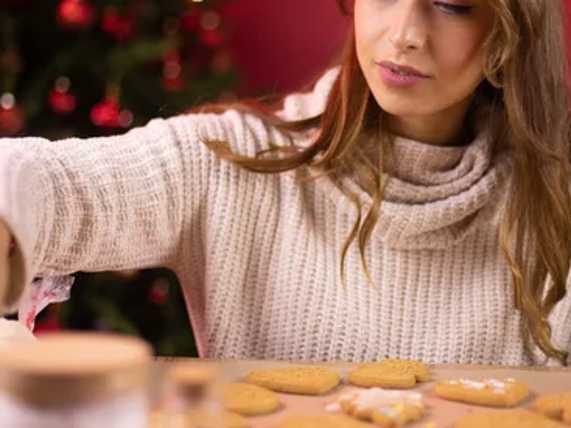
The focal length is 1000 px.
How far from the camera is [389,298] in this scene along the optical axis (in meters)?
1.49

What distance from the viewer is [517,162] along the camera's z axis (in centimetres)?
150

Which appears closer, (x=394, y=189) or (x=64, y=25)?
(x=394, y=189)

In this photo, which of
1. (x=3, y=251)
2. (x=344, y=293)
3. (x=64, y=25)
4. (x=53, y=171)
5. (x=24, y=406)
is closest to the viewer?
(x=24, y=406)

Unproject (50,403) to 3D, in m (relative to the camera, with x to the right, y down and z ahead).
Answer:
(-0.13, 0.11, 0.58)

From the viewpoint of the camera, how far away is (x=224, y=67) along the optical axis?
2.76m

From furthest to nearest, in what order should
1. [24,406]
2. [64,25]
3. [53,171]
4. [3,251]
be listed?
1. [64,25]
2. [53,171]
3. [3,251]
4. [24,406]

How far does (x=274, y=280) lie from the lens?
150 centimetres

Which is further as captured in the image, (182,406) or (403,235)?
(403,235)

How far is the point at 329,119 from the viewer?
1.51 meters

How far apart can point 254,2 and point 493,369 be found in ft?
6.23

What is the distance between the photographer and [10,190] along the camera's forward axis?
99 cm

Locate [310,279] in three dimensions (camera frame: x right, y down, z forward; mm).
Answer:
(37, 97, 1491)

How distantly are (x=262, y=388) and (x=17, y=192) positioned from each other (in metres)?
0.31

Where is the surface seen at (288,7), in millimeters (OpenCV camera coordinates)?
(9, -583, 2815)

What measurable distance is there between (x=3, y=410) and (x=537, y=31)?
42.6 inches

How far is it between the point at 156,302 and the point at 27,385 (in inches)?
77.0

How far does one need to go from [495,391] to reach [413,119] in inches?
23.9

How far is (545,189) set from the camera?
1470 millimetres

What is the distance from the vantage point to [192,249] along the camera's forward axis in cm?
151

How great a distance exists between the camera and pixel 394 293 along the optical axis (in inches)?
58.6

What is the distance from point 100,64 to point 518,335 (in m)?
1.19
